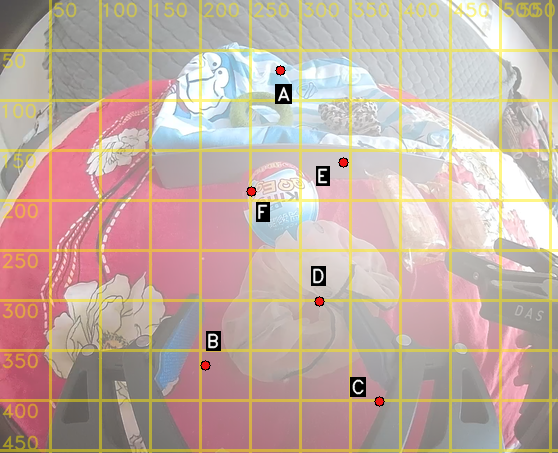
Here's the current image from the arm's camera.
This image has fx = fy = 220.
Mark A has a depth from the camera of 10.2 inches.
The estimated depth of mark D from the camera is 4.0 inches.
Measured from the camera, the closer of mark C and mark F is mark C.
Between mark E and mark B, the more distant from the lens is mark E.
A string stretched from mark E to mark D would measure 5.1 inches.
